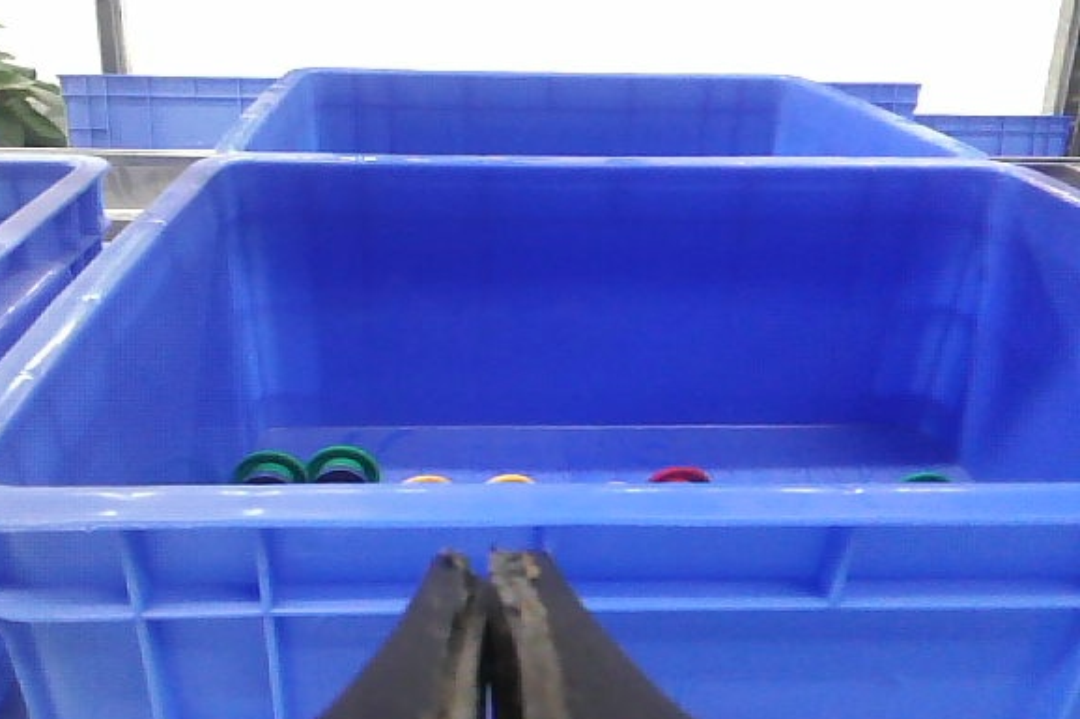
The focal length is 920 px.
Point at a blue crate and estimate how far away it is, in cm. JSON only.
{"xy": [322, 111], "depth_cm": 74.8}
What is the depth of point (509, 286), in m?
0.494
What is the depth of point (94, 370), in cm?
28.1
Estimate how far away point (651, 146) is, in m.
0.768
